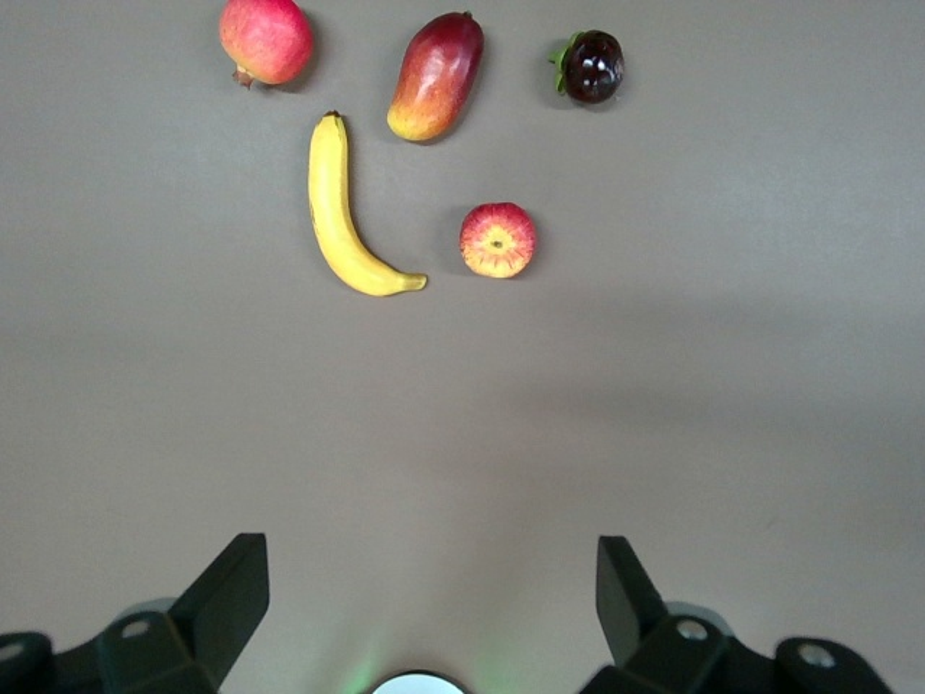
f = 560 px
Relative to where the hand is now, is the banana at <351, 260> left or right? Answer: left
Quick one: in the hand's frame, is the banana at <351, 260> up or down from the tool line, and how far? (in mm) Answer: up by 119
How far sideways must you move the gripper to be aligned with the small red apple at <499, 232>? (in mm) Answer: right by 40
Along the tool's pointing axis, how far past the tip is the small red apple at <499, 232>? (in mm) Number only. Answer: 374
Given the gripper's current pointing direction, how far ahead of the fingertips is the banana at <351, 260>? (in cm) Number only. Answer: 41.0
